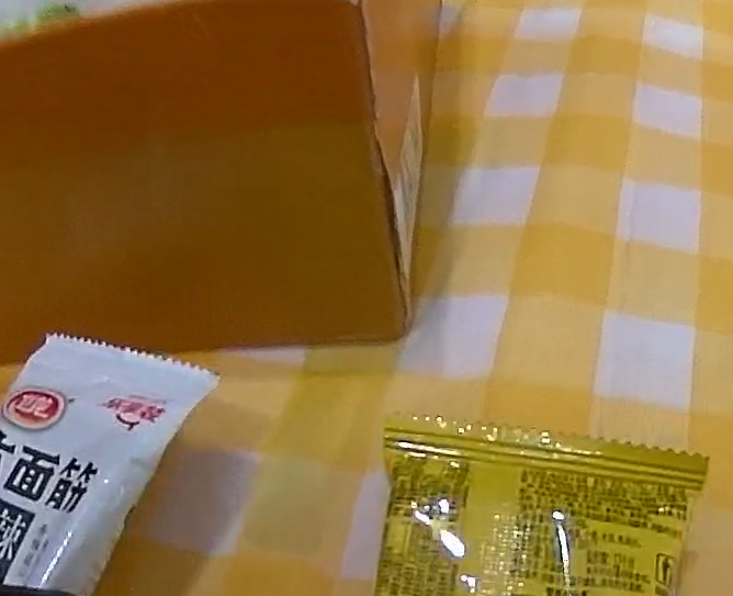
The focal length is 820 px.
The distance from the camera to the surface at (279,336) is 238 millimeters.
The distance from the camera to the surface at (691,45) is 327 millimeters.
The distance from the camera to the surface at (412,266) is 251 millimeters.
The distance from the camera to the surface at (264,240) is 210 millimeters.
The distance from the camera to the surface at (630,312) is 230 millimeters.
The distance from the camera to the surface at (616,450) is 139 millimeters.
